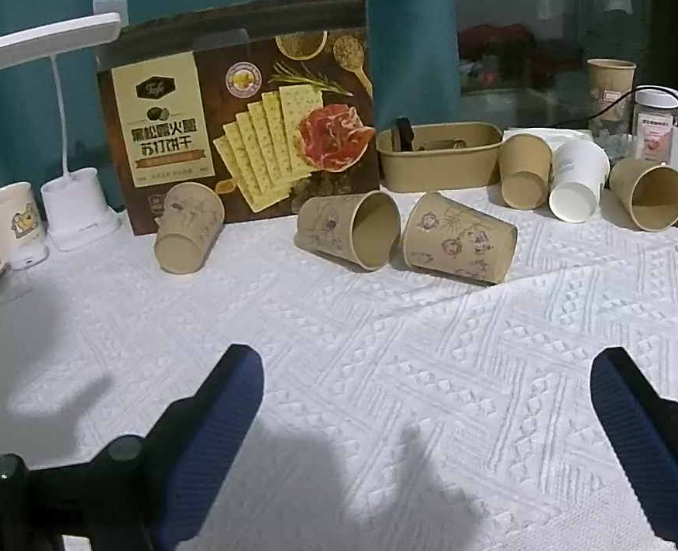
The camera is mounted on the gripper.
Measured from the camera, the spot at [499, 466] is 26 cm away.
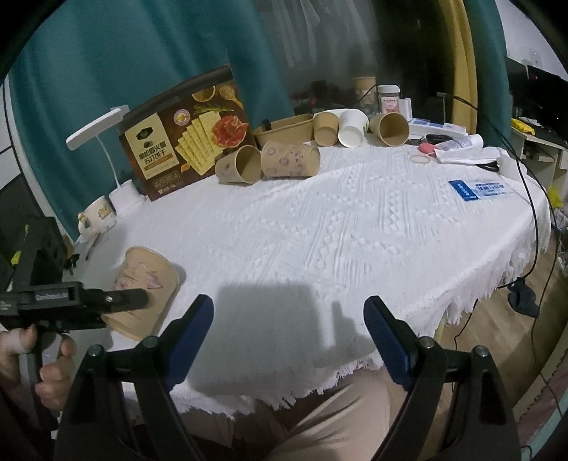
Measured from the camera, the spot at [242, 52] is 41 cm away.
